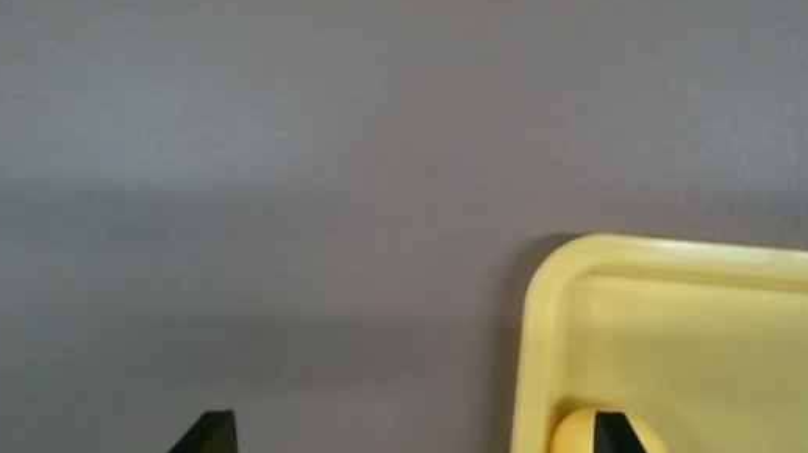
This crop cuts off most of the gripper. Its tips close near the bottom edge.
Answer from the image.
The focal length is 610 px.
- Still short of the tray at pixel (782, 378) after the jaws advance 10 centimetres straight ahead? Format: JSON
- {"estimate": true}
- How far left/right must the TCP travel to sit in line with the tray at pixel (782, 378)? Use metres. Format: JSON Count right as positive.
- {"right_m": 0.178}
